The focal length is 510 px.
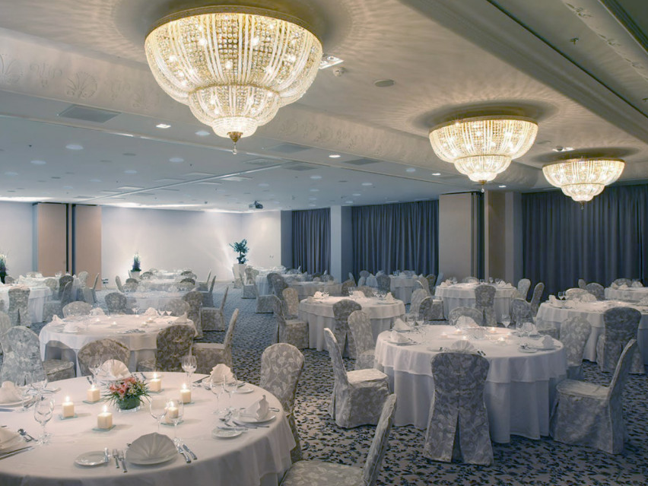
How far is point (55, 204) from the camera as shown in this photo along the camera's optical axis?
1836 cm

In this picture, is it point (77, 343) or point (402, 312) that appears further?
point (402, 312)

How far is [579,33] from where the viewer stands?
4035mm

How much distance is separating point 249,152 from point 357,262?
13.2 meters

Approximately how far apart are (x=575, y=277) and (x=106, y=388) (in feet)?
44.3

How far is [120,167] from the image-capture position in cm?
1021

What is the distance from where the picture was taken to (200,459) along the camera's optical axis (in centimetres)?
242

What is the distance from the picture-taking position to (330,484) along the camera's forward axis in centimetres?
285

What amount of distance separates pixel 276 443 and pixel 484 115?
4.63m

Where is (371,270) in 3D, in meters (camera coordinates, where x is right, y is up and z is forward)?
(1.89, -1.09, 20.18)

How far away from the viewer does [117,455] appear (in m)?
2.44

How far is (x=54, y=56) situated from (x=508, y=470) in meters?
5.37

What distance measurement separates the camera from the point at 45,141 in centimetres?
764

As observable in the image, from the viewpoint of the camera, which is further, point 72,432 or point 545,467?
point 545,467

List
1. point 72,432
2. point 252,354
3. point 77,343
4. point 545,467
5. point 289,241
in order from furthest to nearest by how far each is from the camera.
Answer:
point 289,241 → point 252,354 → point 77,343 → point 545,467 → point 72,432

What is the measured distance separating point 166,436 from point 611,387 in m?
3.73

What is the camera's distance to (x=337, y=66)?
4.63 metres

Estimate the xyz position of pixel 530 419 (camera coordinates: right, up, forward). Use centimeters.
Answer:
(191, -163, 465)

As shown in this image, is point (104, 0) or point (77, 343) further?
point (77, 343)

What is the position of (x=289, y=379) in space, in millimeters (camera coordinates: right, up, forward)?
(-266, -1050, 3918)

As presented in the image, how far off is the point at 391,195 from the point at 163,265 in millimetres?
11746

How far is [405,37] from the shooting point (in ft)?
12.8

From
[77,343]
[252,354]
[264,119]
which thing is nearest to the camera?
[264,119]
